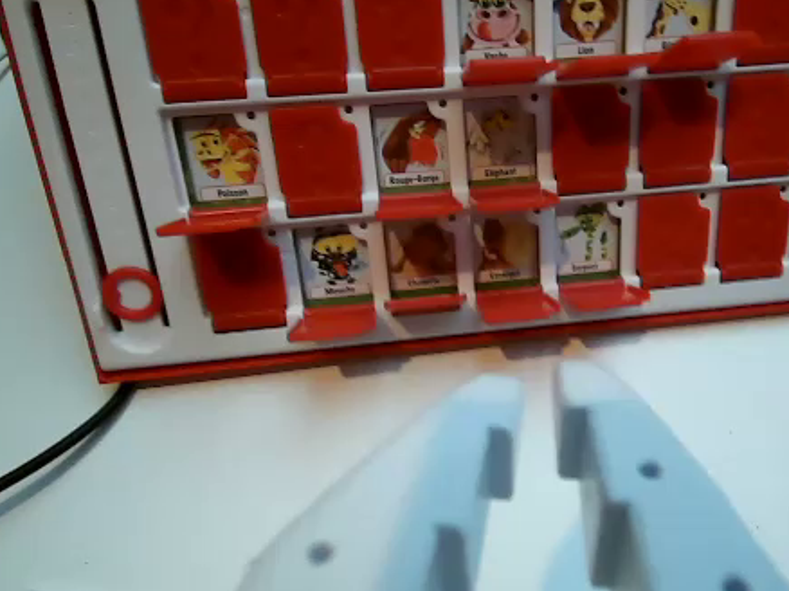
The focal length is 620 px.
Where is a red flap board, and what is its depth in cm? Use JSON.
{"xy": [191, 18], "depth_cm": 18.9}
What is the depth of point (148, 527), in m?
0.213
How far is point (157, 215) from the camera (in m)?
0.205
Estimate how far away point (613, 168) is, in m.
0.220
